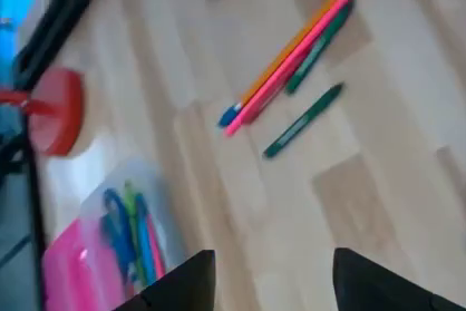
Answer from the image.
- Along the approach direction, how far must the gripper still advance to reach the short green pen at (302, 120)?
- The forward offset of the short green pen at (302, 120) from the gripper's fingertips along the tool axis is 208 millimetres.
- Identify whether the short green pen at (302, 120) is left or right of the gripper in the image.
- To line up with the short green pen at (302, 120), the gripper must shift right.
